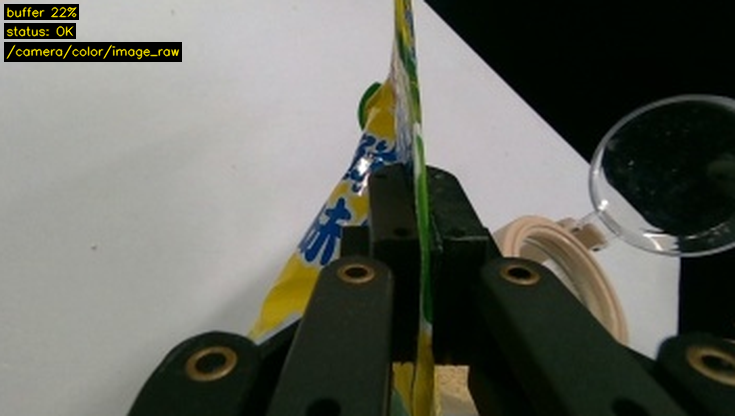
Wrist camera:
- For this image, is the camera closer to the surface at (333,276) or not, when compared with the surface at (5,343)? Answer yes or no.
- Yes.
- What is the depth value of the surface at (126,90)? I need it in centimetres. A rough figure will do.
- About 25 centimetres.
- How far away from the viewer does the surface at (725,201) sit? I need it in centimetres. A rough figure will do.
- Roughly 22 centimetres.
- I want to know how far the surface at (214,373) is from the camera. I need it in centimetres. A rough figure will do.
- I'd estimate 6 centimetres.
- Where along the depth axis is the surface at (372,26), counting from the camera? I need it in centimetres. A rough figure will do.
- Its depth is about 43 centimetres.
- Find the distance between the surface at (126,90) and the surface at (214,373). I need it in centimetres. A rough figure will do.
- Estimated: 24 centimetres.
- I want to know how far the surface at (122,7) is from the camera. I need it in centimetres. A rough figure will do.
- Approximately 28 centimetres.
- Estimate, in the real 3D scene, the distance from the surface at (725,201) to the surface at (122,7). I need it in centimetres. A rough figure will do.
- Estimated: 35 centimetres.
